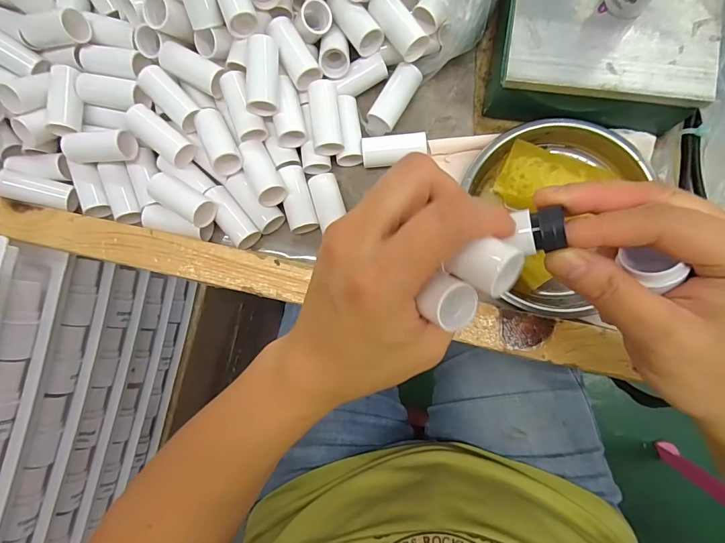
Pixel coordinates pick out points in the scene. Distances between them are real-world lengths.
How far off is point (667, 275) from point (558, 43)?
16.2 centimetres

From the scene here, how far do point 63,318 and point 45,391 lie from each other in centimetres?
5.9

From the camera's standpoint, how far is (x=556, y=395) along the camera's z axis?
1.192ft

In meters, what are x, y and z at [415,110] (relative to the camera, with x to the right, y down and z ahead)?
(0.040, -0.122, 0.296)

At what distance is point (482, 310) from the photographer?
0.836ft

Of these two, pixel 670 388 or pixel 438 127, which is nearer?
pixel 670 388

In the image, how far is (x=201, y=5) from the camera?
26.0cm

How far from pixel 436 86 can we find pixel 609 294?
20.6 cm

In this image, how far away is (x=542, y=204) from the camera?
0.580ft

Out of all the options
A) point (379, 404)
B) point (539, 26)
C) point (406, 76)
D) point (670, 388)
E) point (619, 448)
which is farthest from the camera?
point (619, 448)

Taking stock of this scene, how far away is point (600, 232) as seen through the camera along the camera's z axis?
6.41 inches

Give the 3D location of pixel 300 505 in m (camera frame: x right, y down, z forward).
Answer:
(-0.056, 0.210, 0.351)

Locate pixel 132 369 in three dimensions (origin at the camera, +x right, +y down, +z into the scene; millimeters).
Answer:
(-245, 105, 417)

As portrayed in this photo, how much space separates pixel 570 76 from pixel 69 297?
40.1 centimetres

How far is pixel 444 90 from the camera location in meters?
0.30

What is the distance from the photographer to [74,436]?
0.35m

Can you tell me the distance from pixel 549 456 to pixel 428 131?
29.9 cm

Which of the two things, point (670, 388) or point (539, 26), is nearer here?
point (670, 388)

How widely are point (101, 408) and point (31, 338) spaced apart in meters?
0.12

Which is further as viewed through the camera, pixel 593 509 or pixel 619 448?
pixel 619 448

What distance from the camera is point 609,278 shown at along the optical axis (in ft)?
0.54

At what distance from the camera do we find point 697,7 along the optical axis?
0.24 metres

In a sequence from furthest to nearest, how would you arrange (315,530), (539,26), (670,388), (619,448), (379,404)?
(619,448) > (379,404) > (315,530) > (539,26) > (670,388)
